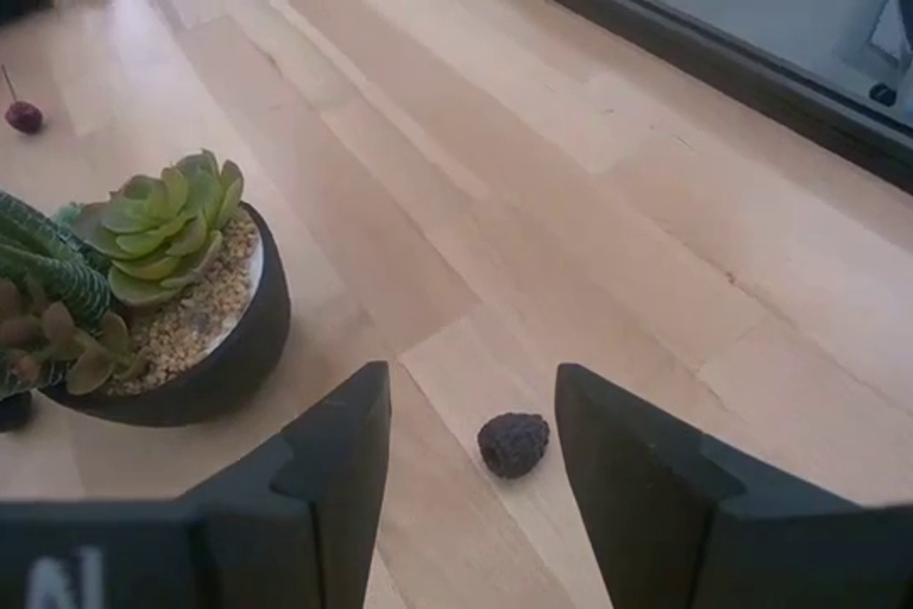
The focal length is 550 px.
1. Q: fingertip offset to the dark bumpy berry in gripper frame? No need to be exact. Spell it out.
right two centimetres, down six centimetres, forward seven centimetres
